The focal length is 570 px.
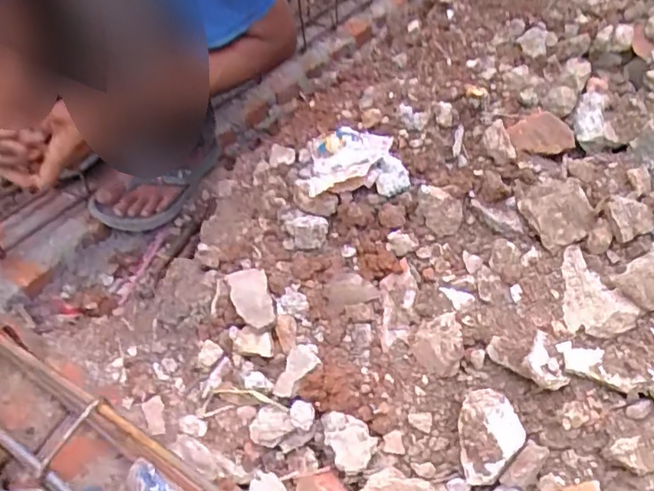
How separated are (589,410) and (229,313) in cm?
44.4

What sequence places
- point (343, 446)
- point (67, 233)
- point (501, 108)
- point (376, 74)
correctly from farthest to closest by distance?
point (67, 233) → point (376, 74) → point (501, 108) → point (343, 446)

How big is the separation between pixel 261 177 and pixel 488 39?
373 mm

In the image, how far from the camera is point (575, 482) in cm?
62.7

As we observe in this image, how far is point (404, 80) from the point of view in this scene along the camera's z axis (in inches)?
31.25

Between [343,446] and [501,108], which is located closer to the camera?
[343,446]

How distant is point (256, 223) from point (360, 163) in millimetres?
168

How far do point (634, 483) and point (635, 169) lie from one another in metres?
0.365

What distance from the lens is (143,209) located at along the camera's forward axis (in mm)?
973

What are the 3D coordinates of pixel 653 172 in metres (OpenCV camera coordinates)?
(0.399, -0.089, 0.686)

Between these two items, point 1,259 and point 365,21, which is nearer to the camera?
point 1,259

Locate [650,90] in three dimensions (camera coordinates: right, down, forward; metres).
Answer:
(0.404, -0.194, 0.703)

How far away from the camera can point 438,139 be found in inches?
30.29

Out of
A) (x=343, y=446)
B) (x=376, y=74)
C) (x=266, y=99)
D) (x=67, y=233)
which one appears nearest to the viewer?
(x=343, y=446)

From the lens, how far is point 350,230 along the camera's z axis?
75.7cm

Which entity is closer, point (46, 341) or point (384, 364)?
point (384, 364)

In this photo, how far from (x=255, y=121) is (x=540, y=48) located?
1.875ft

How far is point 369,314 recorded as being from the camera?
73.7 centimetres

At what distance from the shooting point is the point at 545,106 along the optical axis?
0.750m

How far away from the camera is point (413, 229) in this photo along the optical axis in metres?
0.757

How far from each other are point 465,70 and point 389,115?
0.415 feet

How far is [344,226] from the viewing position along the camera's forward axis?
0.758 metres

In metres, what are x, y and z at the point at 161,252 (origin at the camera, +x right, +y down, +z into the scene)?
(-0.284, 0.011, 0.997)
